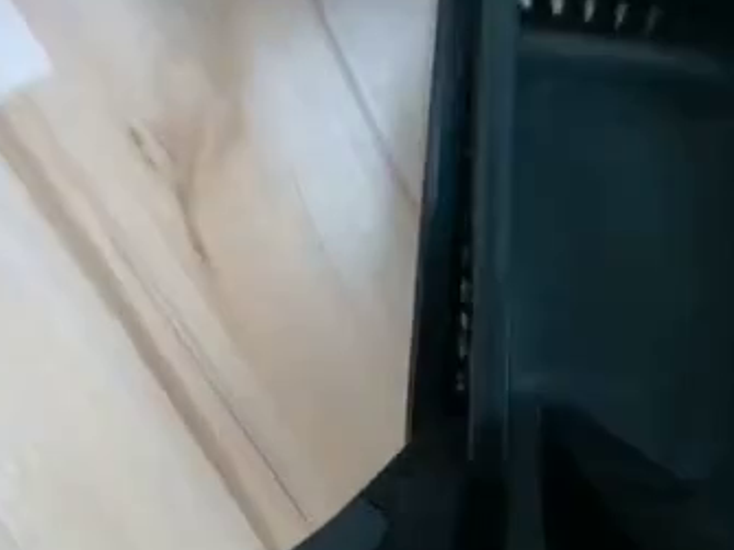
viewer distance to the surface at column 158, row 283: 17.2 cm
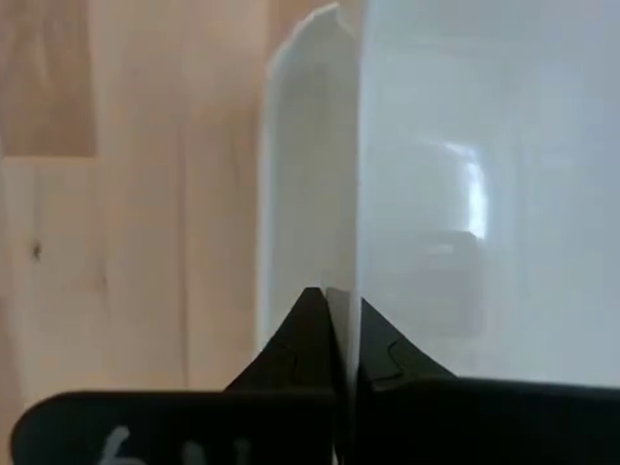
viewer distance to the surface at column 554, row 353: 29.5 cm
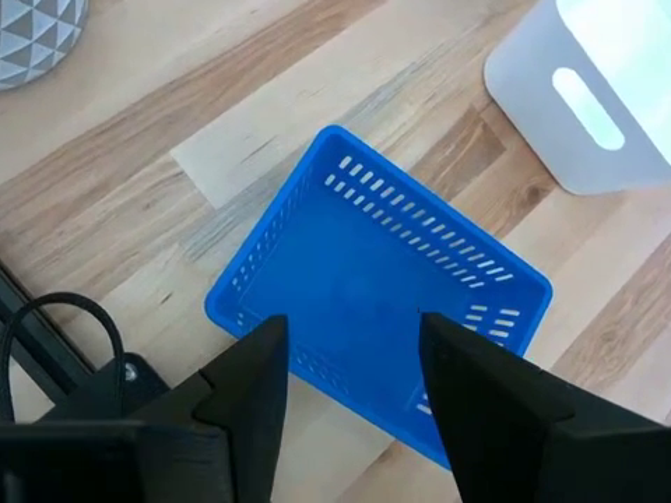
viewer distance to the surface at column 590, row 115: 28.2 cm
